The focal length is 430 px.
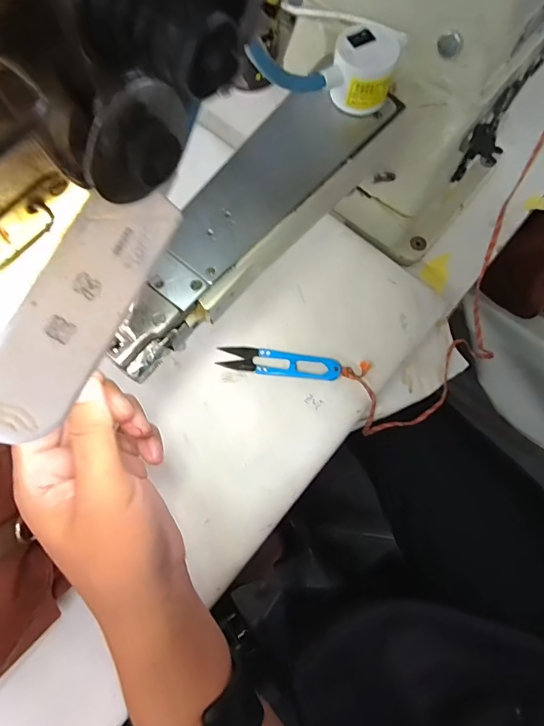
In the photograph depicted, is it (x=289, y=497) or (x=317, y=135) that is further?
(x=289, y=497)

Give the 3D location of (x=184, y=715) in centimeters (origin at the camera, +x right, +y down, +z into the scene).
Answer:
(-4.7, 19.0, 23.4)

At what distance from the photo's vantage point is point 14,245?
0.359 feet

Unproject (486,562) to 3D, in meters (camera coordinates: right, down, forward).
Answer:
(0.226, 0.210, 0.457)

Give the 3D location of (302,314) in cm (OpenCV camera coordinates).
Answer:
(2.7, -4.3, 38.5)

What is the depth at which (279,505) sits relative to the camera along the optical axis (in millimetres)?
341

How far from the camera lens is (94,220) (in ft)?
0.36

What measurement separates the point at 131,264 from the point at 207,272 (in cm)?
12.7

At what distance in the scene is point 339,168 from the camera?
0.875 feet

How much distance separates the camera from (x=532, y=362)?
2.123 ft

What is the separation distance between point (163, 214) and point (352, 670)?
1.629 ft

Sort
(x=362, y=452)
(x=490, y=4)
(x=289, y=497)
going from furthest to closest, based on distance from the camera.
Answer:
1. (x=362, y=452)
2. (x=289, y=497)
3. (x=490, y=4)

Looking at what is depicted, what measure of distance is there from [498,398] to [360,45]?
674 mm

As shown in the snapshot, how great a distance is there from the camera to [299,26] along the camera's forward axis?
1.013 feet

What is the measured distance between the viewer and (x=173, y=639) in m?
0.23

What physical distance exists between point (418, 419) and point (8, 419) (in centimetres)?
37.2

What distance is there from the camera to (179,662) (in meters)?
0.23

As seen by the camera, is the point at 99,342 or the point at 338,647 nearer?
the point at 99,342

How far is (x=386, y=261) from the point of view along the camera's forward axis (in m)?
0.39

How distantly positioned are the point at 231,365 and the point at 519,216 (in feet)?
1.08

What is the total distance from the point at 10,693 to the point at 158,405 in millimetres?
226

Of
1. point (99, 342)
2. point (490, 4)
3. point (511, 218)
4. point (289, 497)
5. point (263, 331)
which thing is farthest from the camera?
point (511, 218)

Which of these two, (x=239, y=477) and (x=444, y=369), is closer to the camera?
(x=239, y=477)
